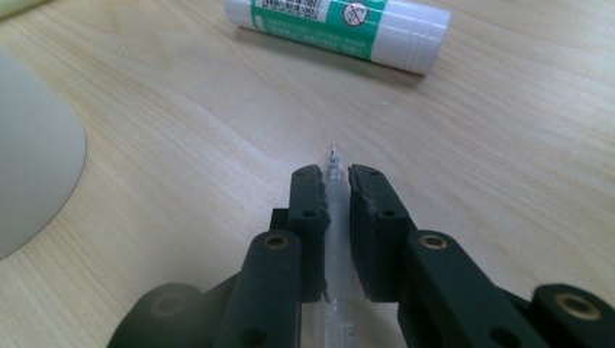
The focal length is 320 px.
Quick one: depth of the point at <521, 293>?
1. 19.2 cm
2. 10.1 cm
2
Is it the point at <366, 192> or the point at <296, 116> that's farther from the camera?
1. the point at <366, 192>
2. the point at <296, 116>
2
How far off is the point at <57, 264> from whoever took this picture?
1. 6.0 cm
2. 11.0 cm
2
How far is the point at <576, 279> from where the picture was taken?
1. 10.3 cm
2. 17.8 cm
1
